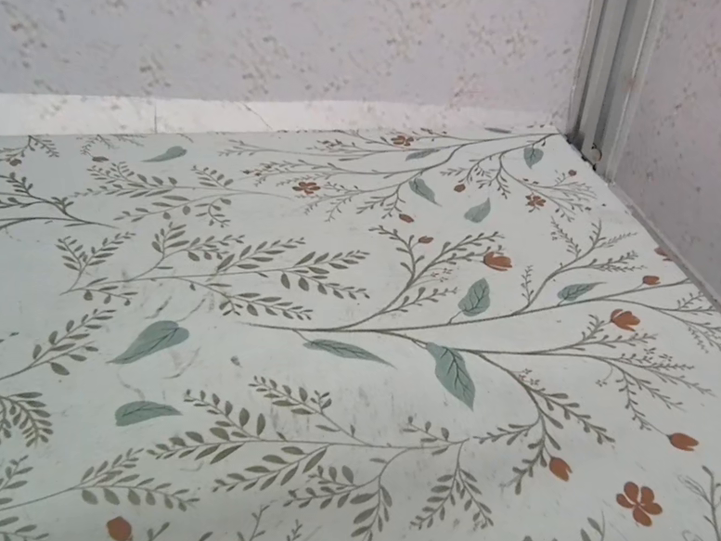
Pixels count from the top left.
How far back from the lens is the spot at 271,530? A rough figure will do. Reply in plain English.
Around 8 inches.
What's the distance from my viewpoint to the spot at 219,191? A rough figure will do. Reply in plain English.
The camera is 15 inches from the spot at 219,191.
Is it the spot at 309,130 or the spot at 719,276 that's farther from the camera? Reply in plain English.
The spot at 309,130 is farther.
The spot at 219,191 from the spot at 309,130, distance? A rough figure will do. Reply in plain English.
About 5 inches, straight-line.
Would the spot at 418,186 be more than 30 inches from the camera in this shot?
Nope
